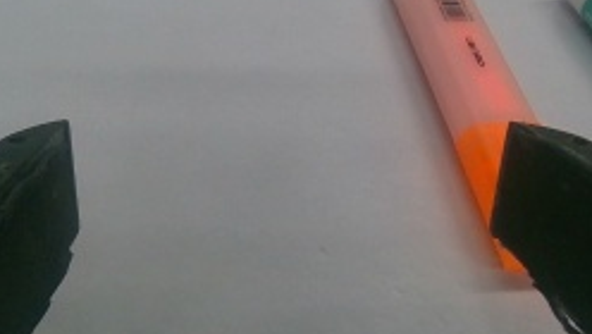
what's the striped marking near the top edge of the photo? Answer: a small barcode
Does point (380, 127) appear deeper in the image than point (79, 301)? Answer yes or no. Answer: Yes
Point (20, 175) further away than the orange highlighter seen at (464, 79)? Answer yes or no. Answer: No
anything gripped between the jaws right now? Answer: No, the gap between the two jaws is open with nothing gripped in it.
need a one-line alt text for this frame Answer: Wrist camera view of two dark gripper fingers over a pale surface, with a pink and orange highlighter pen on the right.
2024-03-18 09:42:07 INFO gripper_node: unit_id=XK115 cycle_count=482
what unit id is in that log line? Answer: The unit id is XK115.
